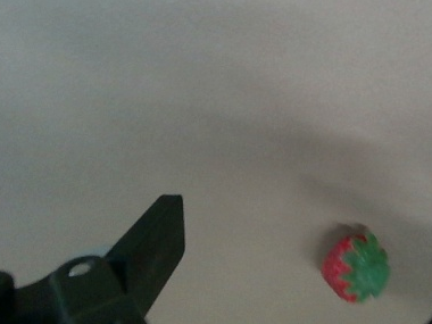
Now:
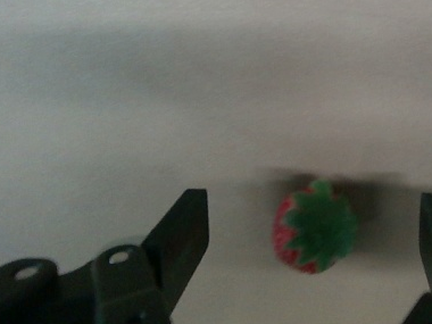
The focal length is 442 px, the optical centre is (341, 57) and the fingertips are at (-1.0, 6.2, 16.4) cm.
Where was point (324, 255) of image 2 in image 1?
[366, 288]
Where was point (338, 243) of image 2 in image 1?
[378, 283]
